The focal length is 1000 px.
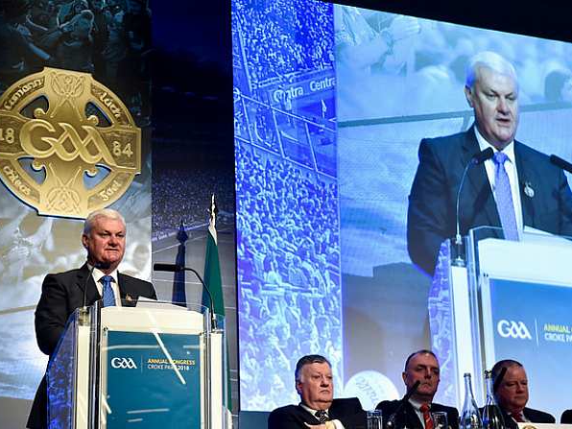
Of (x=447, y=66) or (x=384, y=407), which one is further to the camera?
(x=447, y=66)

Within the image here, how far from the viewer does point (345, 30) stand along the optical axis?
5.69 meters

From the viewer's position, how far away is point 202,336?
246 centimetres

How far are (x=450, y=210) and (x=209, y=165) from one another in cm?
139

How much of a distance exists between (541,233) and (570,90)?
982 millimetres

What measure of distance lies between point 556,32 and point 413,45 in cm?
117

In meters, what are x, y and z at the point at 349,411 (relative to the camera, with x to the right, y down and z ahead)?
(0.32, 0.98, 5.03)

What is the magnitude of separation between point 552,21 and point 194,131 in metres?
2.58

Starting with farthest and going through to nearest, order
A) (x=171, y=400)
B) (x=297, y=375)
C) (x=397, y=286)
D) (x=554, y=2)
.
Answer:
(x=554, y=2) → (x=397, y=286) → (x=297, y=375) → (x=171, y=400)

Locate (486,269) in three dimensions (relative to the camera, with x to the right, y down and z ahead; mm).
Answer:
(1106, 302, 5548)

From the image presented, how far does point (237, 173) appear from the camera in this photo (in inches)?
207

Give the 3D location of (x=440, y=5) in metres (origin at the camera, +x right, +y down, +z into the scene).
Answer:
(0.94, -1.28, 6.12)

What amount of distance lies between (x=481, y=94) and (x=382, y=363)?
1763 millimetres

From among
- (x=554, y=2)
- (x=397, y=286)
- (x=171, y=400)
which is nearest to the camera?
(x=171, y=400)

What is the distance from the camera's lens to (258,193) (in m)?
5.25

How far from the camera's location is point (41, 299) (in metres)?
3.62

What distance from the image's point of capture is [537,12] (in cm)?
639

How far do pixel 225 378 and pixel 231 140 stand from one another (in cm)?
300

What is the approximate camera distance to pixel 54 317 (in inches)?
140

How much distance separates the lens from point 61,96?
509 cm

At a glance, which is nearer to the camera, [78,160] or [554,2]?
[78,160]

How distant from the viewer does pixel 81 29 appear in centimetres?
523
